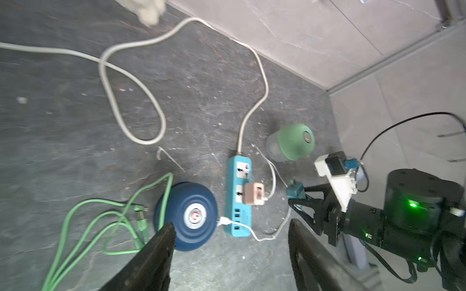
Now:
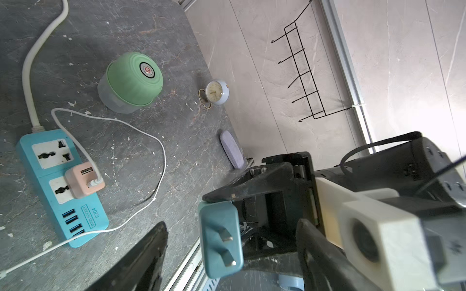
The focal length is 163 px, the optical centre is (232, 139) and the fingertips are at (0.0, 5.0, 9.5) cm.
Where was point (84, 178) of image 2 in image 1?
[256, 192]
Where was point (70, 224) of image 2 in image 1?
[235, 218]
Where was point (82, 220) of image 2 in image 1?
[240, 219]
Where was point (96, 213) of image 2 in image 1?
[247, 220]
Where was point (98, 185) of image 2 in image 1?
[262, 201]
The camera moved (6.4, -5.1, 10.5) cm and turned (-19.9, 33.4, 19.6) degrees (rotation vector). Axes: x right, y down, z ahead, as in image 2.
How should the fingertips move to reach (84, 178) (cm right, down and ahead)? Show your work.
In image 1: (256, 192)
Lens distortion: small
Corrected for the turn = (256, 192) rotated by (19.9, -33.4, -19.6) degrees = (166, 140)
Shift in x = 166 − 84 = 82 px
Pixels from centre = 166 − 232 = -66 px
Depth = (focal length × move right − pixels from centre × move ahead) / shift = (163 × 6.4 − (-66) × 10.5) / 82 = (1043.2 − (-693)) / 82 = 1736.2 / 82 = 21.2 cm
Right of the camera ≈ -19.3 cm
Down from the camera ≈ 4.8 cm
Offset = (right, down, depth) − fingertips = (-19.3, 4.8, 21.2) − (0.0, 5.0, 9.5) = (-19.3, -0.2, 11.7) cm
Would the fingertips close on that exact spot? no
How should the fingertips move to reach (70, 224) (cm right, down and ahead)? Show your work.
In image 1: (235, 218)
Lens distortion: small
Corrected for the turn = (235, 218) rotated by (19.9, -33.4, -19.6) degrees = (155, 172)
Shift in x = 155 − 70 = 85 px
Pixels from centre = 155 − 232 = -77 px
Depth = (focal length × move right − pixels from centre × move ahead) / shift = (163 × 6.4 − (-77) × 10.5) / 85 = (1043.2 − (-808.5)) / 85 = 1851.7 / 85 = 21.8 cm
Right of the camera ≈ -21.7 cm
Down from the camera ≈ 10.8 cm
Offset = (right, down, depth) − fingertips = (-21.7, 10.8, 21.8) − (0.0, 5.0, 9.5) = (-21.7, 5.8, 12.3) cm
Would the fingertips close on that exact spot? no
